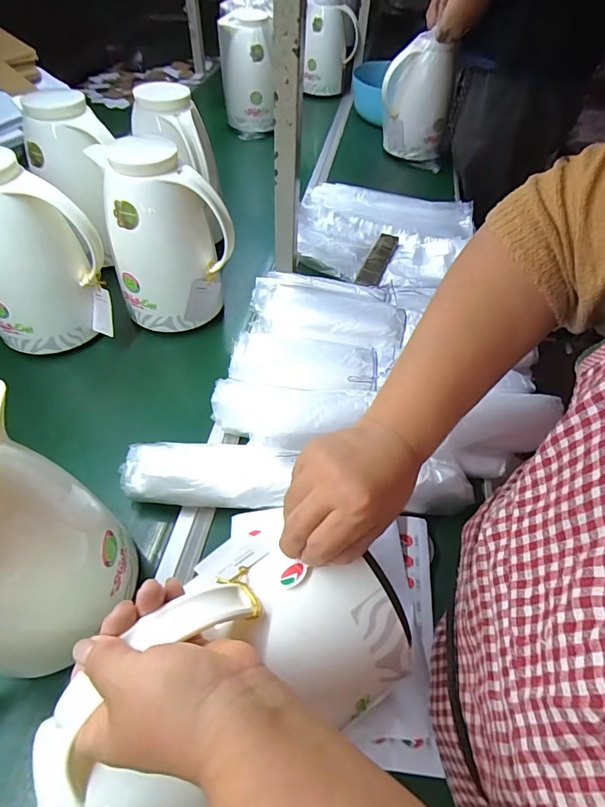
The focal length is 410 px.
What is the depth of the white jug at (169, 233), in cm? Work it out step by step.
Endpoints: (146, 137), (195, 329)
Physical size ≈ 30.1 cm
Size in the image = sqrt((195 - 146)^2 + (329 - 137)^2) = 198 px
Depth = focal length * physical size / size in the image = 410 * 30.1 / 198 = 62.3 cm
